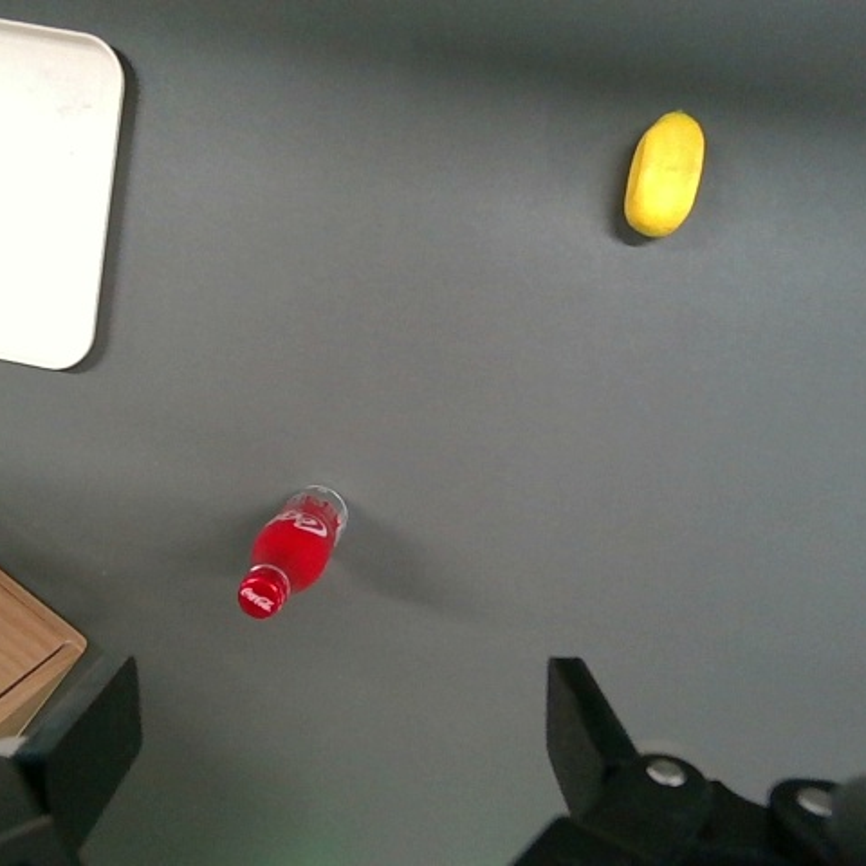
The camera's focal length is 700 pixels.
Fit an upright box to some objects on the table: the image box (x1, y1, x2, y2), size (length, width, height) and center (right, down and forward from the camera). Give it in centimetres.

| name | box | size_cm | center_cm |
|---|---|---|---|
| red soda bottle | [238, 485, 348, 619] | [4.7, 4.1, 18.9] | [-9.4, 7.5, 50.3] |

